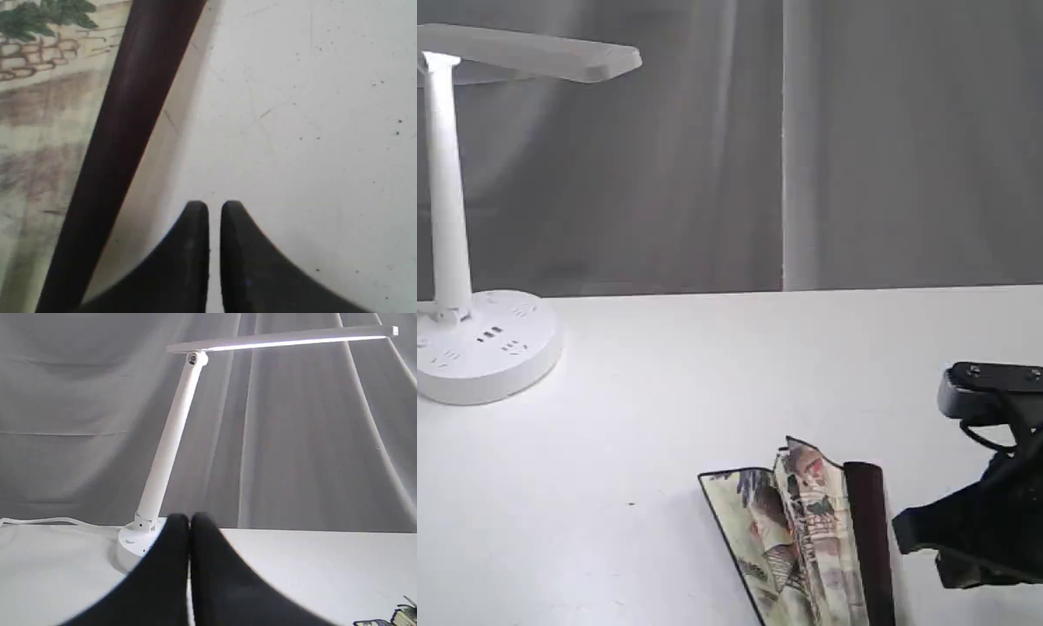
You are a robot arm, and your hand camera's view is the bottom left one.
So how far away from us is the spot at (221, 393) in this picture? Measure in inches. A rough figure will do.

~56 inches

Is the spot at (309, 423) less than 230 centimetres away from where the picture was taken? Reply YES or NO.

YES

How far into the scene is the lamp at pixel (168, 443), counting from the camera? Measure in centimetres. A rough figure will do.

~57 centimetres

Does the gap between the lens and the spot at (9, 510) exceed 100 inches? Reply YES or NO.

NO

